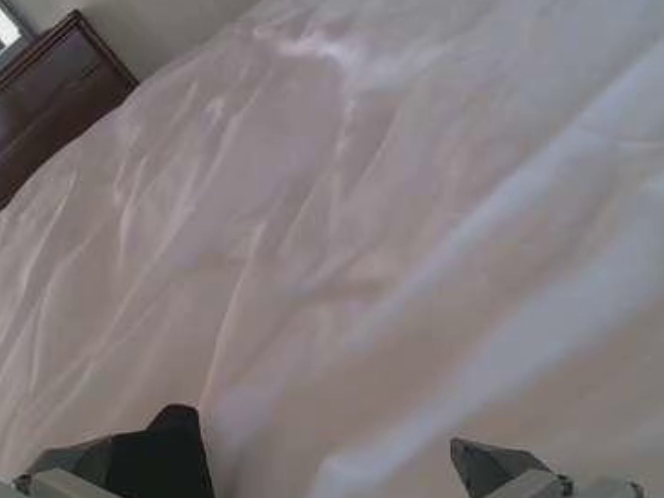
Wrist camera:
<question>What's the depth of the spot at (159, 230) in this frame?</question>
<answer>63.9 centimetres</answer>
<question>60 centimetres: is the spot at (573, 24) farther than that from the camera? Answer yes or no.</question>
<answer>No</answer>
<question>What is the distance between the spot at (502, 230) and the spot at (267, 48), measured point to point?</question>
<answer>75.6 centimetres</answer>
<question>Which of the spot at (509, 50) and the spot at (66, 139) is at the front, depth-wise?</question>
<answer>The spot at (509, 50)</answer>
